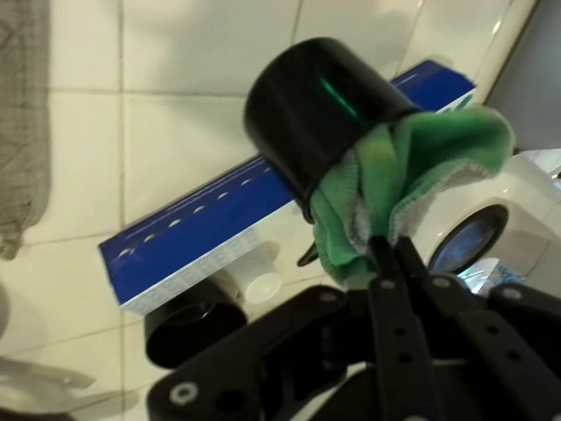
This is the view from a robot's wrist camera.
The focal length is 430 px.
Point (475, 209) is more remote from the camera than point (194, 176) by 17 centimeters.
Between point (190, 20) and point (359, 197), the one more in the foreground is point (359, 197).
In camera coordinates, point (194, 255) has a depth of 31 centimeters.
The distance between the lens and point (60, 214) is 31 centimeters.
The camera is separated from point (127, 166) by 31 centimeters.
